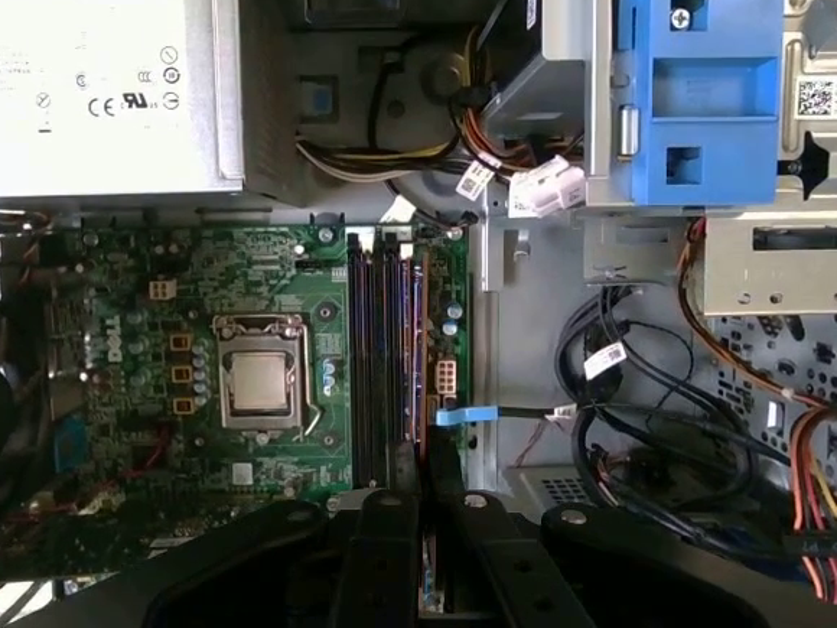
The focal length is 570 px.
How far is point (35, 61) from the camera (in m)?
0.172
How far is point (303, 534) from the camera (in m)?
0.101
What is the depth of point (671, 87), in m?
0.168
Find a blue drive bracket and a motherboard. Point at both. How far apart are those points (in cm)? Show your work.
Blue drive bracket: at (700, 0), depth ~ 16.3 cm
Motherboard: at (257, 361), depth ~ 32.2 cm
Offset across the image ~ 20.3 cm
Depth offset = 32.2 - 16.3 = 15.9 cm
Distance = sqrt(offset across the image**2 + depth offset**2) = sqrt(20.3**2 + 15.9**2) = 25.8 cm
